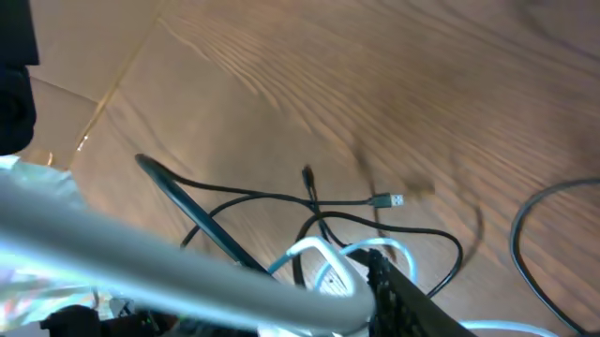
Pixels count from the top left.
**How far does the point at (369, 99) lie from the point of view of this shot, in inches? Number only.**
15.4

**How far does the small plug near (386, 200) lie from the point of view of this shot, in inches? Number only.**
13.9

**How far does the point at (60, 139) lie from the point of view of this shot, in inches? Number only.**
30.9

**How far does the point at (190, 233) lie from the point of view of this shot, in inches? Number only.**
19.7

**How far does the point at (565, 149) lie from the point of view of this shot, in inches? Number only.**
11.0

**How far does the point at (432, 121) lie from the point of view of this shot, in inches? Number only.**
13.6

